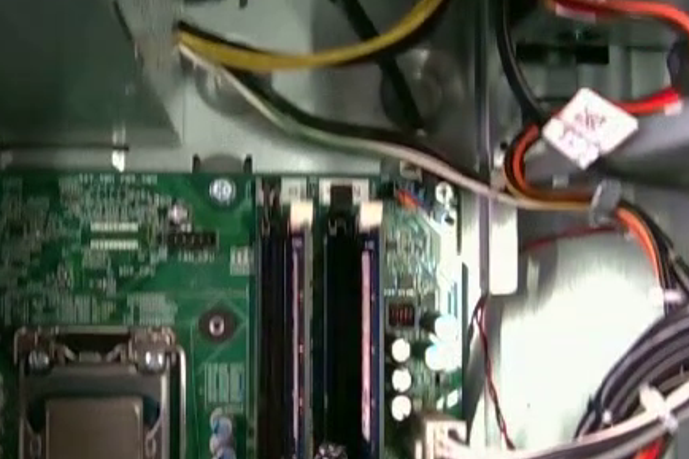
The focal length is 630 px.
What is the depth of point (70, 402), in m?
0.193
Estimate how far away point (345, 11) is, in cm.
21.8
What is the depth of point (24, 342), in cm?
19.5
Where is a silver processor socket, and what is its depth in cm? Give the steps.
Pixel: (96, 453)
Edges: (45, 452), (143, 452)
Apparent size = 143 - 45 = 98 px
Real size ≈ 3.0 cm
Distance from the camera = focal length * real size / apparent size = 630 * 3.0 / 98 = 19.3 cm
